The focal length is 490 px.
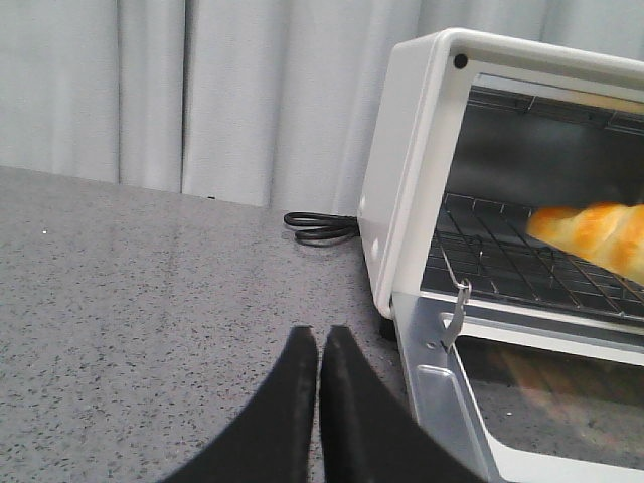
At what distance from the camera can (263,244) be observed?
47.8cm

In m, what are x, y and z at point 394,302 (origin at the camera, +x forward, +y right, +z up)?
(0.304, 0.044, -0.051)

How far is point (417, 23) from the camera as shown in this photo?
55.0 centimetres

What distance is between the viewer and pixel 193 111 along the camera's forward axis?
0.555 metres

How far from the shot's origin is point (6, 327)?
28.7cm

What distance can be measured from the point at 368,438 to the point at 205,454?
0.070 feet

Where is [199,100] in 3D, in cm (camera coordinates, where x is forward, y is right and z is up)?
(55.2, -13.7, 13.3)

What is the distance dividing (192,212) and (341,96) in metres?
0.212

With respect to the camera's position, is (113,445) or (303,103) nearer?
(113,445)

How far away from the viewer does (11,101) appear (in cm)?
55.6

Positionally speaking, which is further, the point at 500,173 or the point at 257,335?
the point at 500,173

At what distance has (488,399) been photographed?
11.41 inches

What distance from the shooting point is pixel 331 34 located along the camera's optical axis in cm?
54.6

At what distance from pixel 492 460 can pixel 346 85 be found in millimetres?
443

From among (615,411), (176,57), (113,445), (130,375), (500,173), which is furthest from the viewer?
(176,57)

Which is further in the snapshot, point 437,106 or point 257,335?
point 257,335

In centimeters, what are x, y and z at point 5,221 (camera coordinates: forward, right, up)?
(43.2, -27.6, -0.2)

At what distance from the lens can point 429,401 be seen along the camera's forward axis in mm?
221

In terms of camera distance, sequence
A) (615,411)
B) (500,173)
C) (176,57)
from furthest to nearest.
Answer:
(176,57) → (500,173) → (615,411)

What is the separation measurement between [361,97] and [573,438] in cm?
40.1

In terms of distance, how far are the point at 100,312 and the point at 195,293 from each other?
6.7 cm

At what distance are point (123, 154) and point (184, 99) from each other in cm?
9.9

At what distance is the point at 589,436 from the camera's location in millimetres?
272
